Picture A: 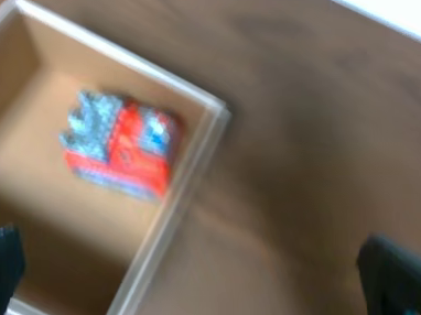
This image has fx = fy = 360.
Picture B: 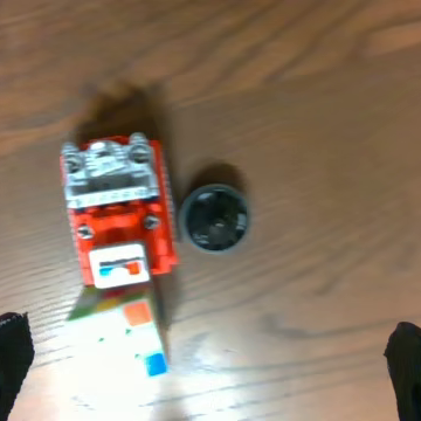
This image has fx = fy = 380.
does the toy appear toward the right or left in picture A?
Left
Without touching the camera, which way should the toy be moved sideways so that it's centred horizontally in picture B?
Right
